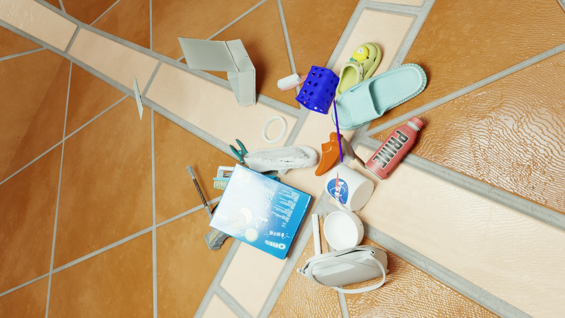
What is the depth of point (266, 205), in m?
1.12
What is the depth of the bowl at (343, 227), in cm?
103.6
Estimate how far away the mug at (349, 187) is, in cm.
106.2
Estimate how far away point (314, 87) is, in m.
1.17
